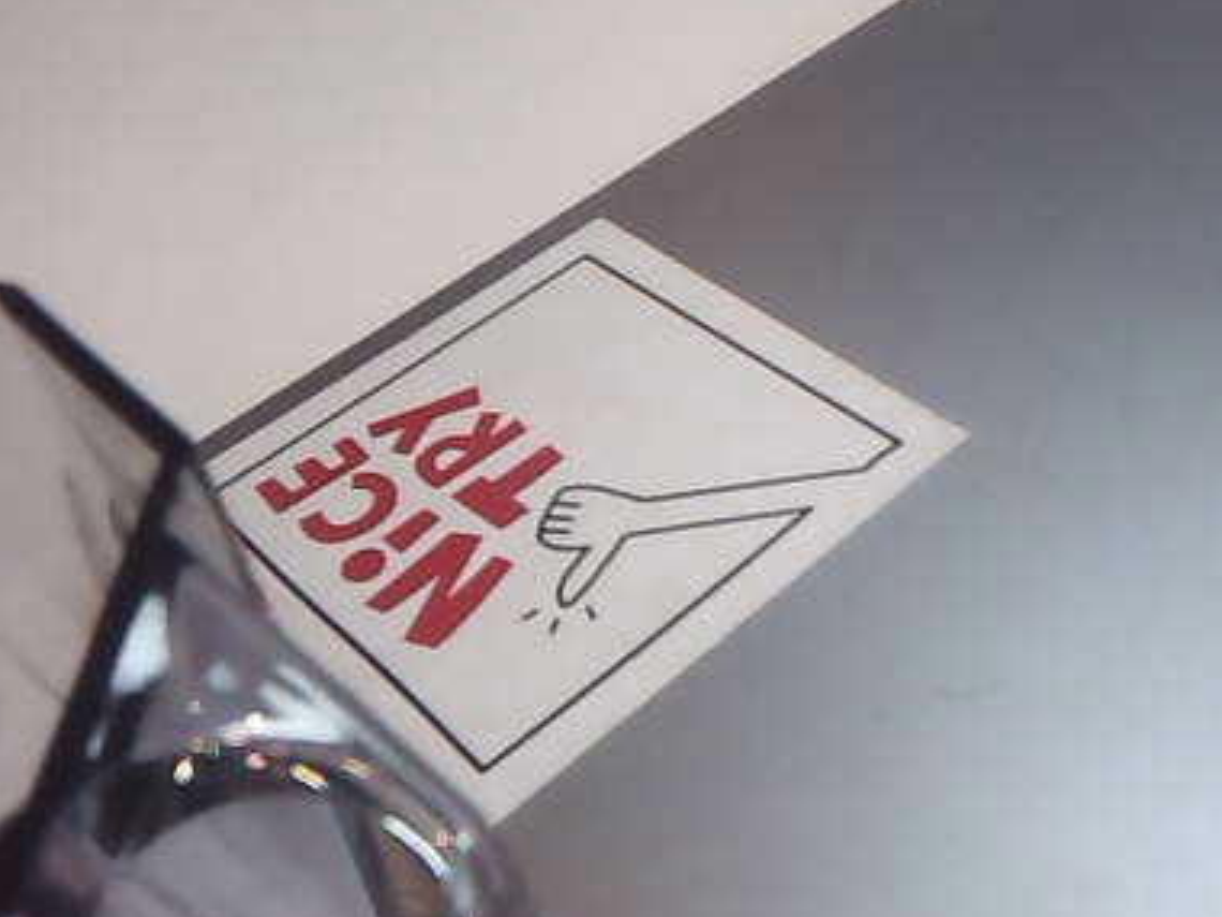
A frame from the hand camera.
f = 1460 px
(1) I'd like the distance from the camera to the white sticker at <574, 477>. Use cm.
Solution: 22
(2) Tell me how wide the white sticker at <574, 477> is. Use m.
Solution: 0.08
